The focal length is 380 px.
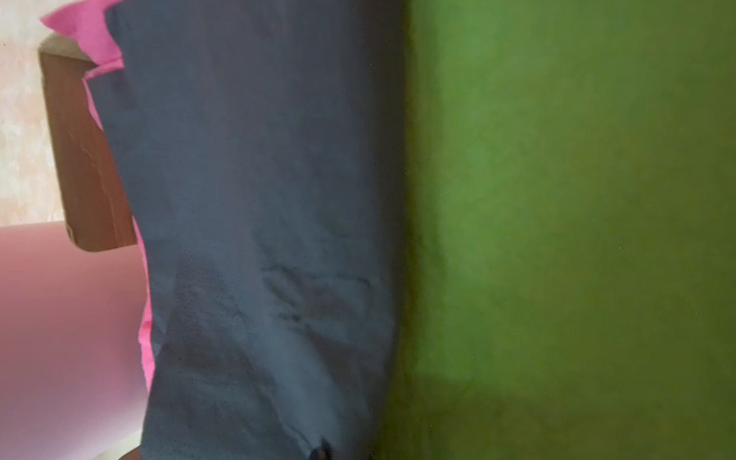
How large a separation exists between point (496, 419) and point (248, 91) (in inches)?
3.42

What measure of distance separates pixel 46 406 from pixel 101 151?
0.089 meters

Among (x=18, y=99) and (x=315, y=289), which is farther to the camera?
(x=18, y=99)

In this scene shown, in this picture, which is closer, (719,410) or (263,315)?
(719,410)

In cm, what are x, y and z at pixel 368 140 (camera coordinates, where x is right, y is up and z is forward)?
(0.0, 1.7, 7.7)

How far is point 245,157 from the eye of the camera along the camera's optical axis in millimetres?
85

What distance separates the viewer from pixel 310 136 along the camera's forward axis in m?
0.078

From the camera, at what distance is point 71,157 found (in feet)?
0.378

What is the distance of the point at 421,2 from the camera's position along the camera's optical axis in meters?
0.077

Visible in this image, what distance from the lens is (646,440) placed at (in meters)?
0.073

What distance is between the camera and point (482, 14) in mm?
73

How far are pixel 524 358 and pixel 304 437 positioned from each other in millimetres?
56

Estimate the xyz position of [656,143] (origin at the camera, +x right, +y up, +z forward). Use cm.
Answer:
(4.8, 1.3, 6.8)

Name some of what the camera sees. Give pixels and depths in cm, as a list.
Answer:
- green napkin (610, 222): 7.2 cm
- dark blue napkin (258, 222): 8.8 cm

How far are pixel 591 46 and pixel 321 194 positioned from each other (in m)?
0.054

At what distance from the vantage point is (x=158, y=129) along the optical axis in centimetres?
10.2

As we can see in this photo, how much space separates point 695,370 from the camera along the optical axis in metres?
0.070

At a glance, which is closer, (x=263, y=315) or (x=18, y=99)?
(x=263, y=315)
